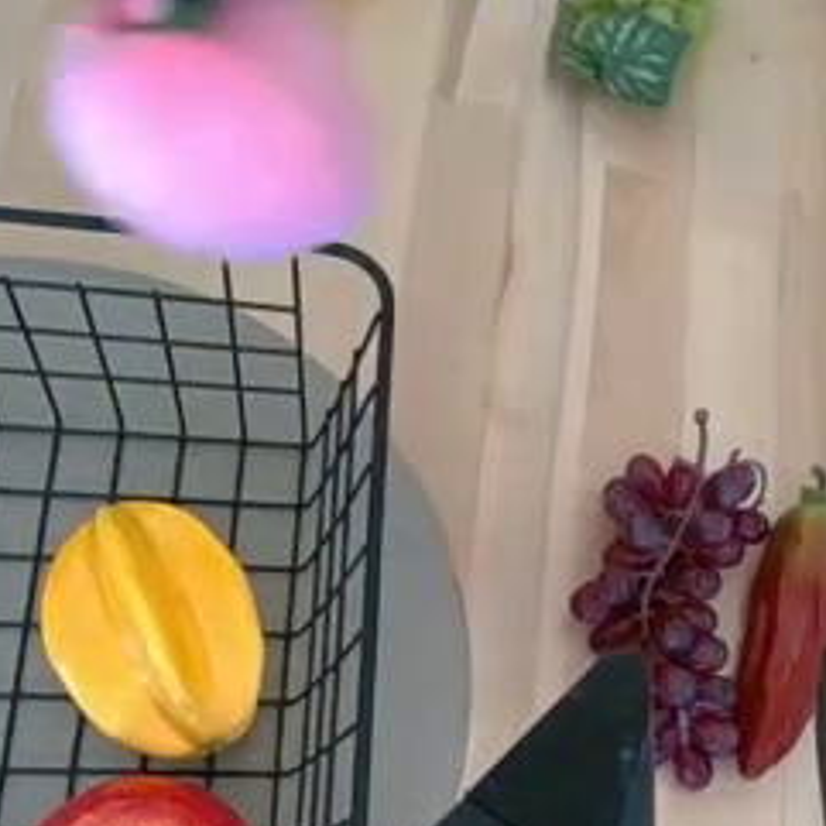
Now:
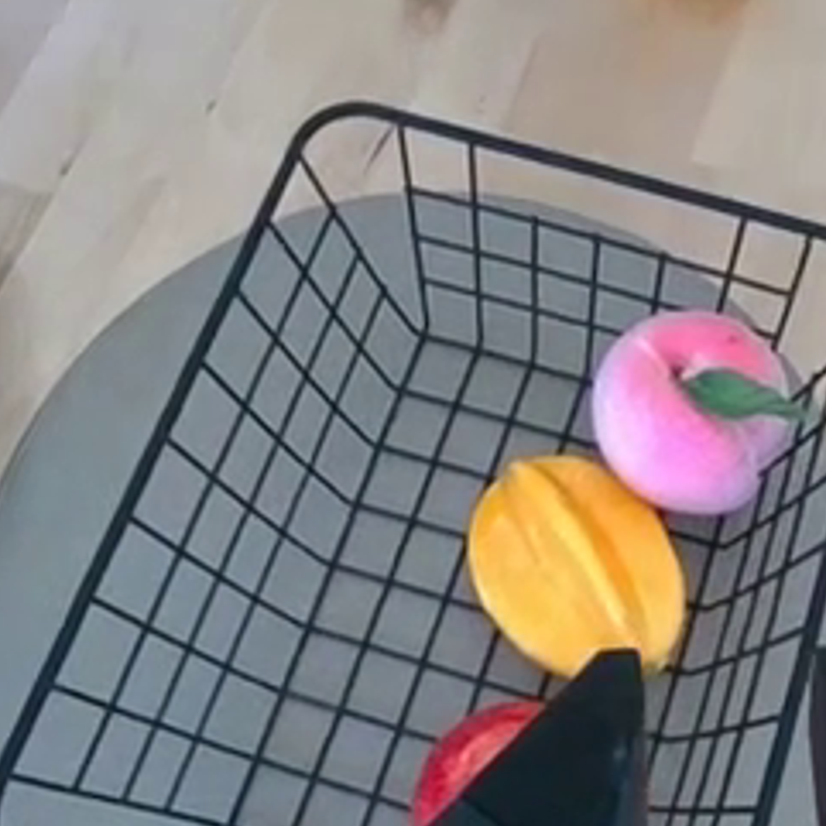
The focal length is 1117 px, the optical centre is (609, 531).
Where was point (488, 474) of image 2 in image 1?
[36, 553]
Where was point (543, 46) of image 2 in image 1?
[28, 86]
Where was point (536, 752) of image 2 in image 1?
on the gripper
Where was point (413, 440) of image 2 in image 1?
out of view
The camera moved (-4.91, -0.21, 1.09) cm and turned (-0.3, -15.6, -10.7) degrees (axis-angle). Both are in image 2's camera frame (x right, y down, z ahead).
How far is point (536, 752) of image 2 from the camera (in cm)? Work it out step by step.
In image 1: it moves with the camera, so can't triangulate
Depth by eye ~ 8.2 cm
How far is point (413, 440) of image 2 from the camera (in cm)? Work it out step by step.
In image 1: out of view, so can't triangulate
Depth by eye ~ 49.6 cm
